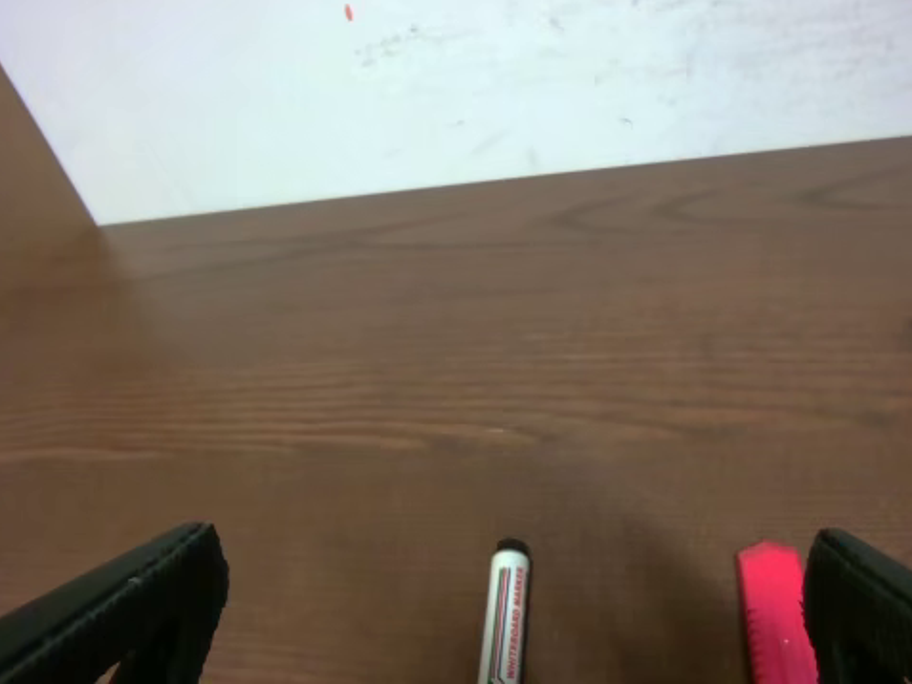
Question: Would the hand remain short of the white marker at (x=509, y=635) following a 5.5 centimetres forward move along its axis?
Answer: Yes

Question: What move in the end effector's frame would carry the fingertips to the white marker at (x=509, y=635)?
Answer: Right 0.2 centimetres / down 13.0 centimetres / forward 9.0 centimetres

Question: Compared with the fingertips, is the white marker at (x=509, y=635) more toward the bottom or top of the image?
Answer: Bottom

